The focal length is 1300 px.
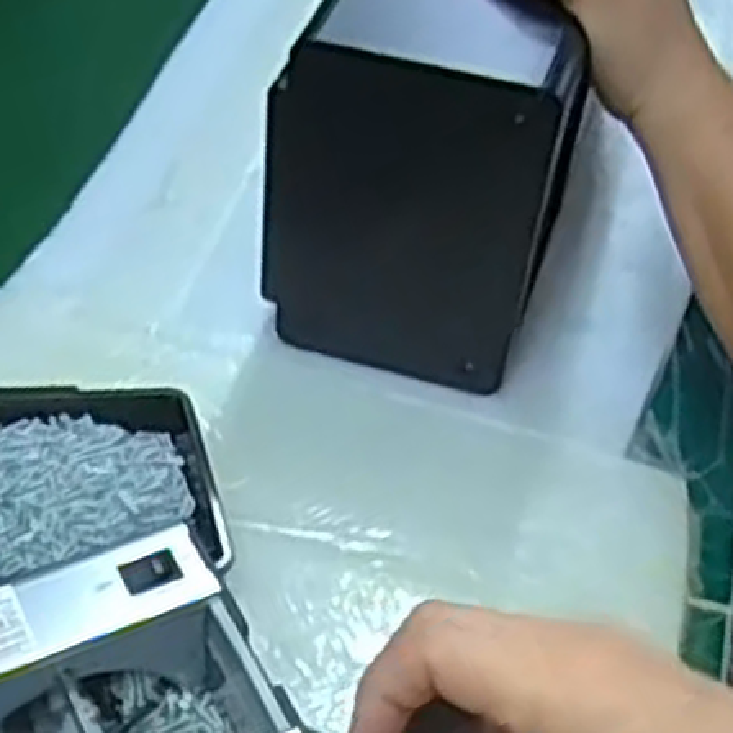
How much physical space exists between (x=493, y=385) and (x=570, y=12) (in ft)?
0.646

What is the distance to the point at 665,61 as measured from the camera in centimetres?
65.0

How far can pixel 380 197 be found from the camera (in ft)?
2.229

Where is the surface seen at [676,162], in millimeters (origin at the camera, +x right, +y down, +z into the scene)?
(151, -98, 662)

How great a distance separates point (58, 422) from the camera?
24.84 inches

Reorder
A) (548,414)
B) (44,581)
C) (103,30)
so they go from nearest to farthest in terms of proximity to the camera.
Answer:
(44,581)
(548,414)
(103,30)

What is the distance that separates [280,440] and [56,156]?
0.395 metres

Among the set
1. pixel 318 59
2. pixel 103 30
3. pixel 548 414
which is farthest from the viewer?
pixel 103 30

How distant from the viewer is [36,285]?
78.8 cm

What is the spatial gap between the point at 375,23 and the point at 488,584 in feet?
0.922

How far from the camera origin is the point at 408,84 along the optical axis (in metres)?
0.634

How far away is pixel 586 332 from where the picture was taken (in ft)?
2.568

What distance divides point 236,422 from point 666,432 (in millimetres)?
241

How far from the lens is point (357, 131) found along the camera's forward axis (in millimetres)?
658

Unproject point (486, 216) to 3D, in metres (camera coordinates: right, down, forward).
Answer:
(0.059, -0.074, 0.670)

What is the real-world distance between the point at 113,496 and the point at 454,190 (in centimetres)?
22.9

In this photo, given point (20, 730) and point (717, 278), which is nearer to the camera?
point (20, 730)

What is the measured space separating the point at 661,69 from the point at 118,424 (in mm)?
317

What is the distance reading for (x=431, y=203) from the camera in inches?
26.56

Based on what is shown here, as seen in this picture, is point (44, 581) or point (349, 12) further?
point (349, 12)

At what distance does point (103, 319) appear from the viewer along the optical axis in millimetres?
752

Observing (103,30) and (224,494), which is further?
(103,30)

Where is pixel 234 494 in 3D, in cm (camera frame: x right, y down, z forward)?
(-7.0, 6.9, 68.6)
